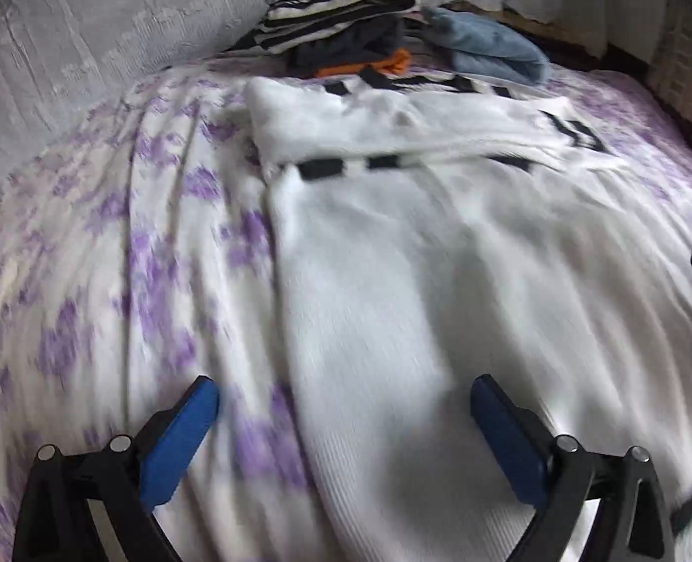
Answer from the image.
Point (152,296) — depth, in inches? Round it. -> Maybe 5 inches.
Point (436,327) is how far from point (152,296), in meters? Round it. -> roughly 0.14 meters
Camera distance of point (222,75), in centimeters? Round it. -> Roughly 36 centimeters.
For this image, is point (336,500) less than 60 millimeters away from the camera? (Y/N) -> N
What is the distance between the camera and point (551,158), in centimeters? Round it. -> 20 centimeters, roughly.
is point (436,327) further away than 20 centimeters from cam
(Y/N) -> N
